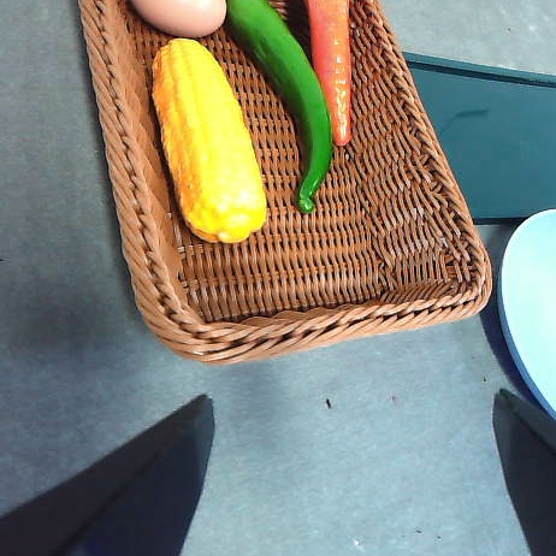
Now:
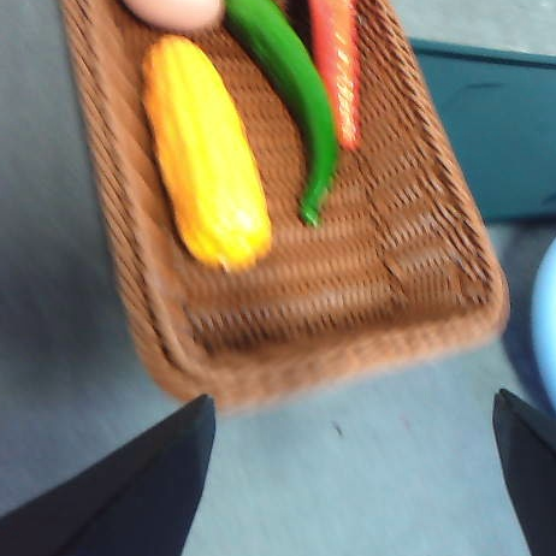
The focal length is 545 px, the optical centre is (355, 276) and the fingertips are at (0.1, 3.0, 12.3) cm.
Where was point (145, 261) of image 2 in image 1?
[150, 229]
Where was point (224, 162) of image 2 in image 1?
[226, 145]
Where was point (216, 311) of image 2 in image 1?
[214, 286]
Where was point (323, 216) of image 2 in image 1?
[318, 205]
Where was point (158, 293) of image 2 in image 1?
[161, 258]
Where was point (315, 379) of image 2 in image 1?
[309, 342]
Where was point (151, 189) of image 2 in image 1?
[156, 174]
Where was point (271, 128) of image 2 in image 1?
[271, 126]
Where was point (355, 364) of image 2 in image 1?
[349, 333]
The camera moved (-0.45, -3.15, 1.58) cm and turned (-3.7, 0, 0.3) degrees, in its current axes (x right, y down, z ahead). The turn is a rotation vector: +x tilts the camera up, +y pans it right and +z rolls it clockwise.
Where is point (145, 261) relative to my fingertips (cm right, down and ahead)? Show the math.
Same point in image 1: (150, 229)
Lens distortion: small
Without the rotation = (150, 229) rotated by (3.7, 0, -0.3) degrees = (148, 194)
Parallax in y = 194 − 261 = -67 px
Pixels from centre = 194 − 276 = -82 px
Depth = (focal length × move down − pixels from centre × move ahead) ÷ parallax = (545 × (-3.15) − (-82) × 1.58) ÷ (-67) = (-1716.75 − (-129.56)) ÷ (-67) = -1587.19 ÷ (-67) = 23.7 cm
Right of the camera = (x − centre x) × depth ÷ focal length = (145 − 355) × 23.7 ÷ 545 = -9.1 cm
Down from the camera = (y − centre y) × depth ÷ focal length = (261 − 276) × 23.7 ÷ 545 = -0.7 cm
From the fingertips = (right, down, depth) − fingertips = (-9.1, -0.7, 23.7) − (0.1, 3.0, 12.3) = (-9.2, -3.7, 11.4) cm
Is that point where the fingertips would close? no
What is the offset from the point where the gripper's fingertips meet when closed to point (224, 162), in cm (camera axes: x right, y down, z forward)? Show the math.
Same point in image 1: (226, 145)
Lens distortion: small
Without the rotation = (226, 145) rotated by (3.7, 0, -0.3) degrees = (223, 108)
Parallax in y = 108 − 162 = -54 px
Pixels from centre = 108 − 276 = -168 px
Depth = (focal length × move down − pixels from centre × move ahead) ÷ parallax = (545 × (-3.15) − (-168) × 1.58) ÷ (-54) = (-1716.75 − (-265.44)) ÷ (-54) = -1451.31 ÷ (-54) = 26.9 cm
Right of the camera = (x − centre x) × depth ÷ focal length = (224 − 355) × 26.9 ÷ 545 = -6.5 cm
Down from the camera = (y − centre y) × depth ÷ focal length = (162 − 276) × 26.9 ÷ 545 = -5.6 cm
From the fingertips = (right, down, depth) − fingertips = (-6.5, -5.6, 26.9) − (0.1, 3.0, 12.3) = (-6.6, -8.6, 14.6) cm
Is that point where the fingertips would close? no
